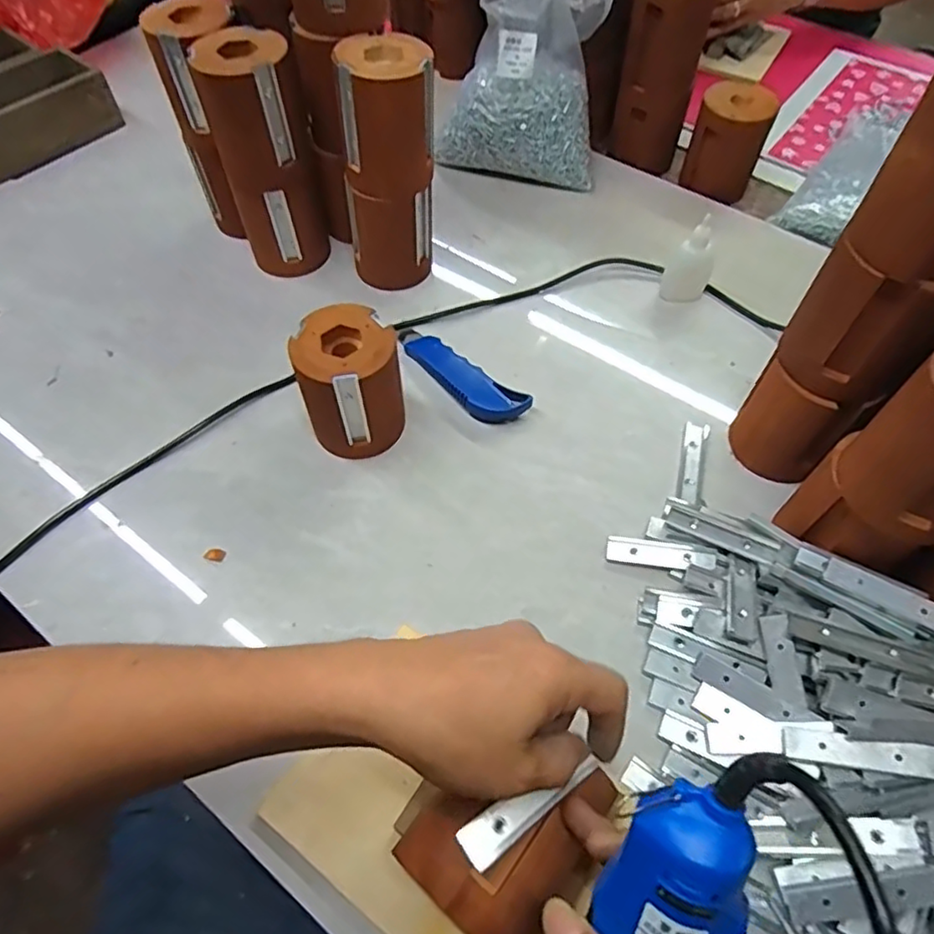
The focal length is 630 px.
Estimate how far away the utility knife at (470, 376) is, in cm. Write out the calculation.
Edge pixels: (398, 335), (524, 413)
True span across the view ≈ 13.3 cm
Span in pixels = √((524 − 398)² + (413 − 335)²) = 148 px
Depth = focal length × true span / span in pixels = 630 × 13.3 / 148 = 56.6 cm
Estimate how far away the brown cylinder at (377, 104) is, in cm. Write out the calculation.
Edge pixels: (383, 34), (393, 197)
True span across the view ≈ 13.8 cm
Span in pixels = √((393 − 383)² + (197 − 34)²) = 163 px
Depth = focal length × true span / span in pixels = 630 × 13.8 / 163 = 53.3 cm
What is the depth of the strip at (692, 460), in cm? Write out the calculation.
Edge pixels: (696, 424), (688, 505)
True span across the view ≈ 6.8 cm
Span in pixels = √((696 − 688)² + (505 − 424)²) = 81 px
Depth = focal length × true span / span in pixels = 630 × 6.8 / 81 = 52.9 cm
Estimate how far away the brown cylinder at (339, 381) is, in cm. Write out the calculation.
Edge pixels: (346, 303), (346, 459)
True span across the view ≈ 12.5 cm
Span in pixels = 459 − 303 = 156 px
Depth = focal length × true span / span in pixels = 630 × 12.5 / 156 = 50.5 cm
